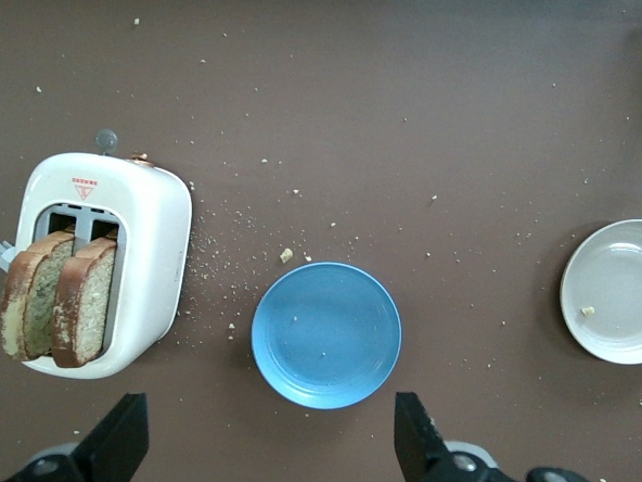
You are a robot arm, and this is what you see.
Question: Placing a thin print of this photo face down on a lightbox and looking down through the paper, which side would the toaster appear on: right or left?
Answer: Right.

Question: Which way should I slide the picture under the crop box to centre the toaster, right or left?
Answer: Right.

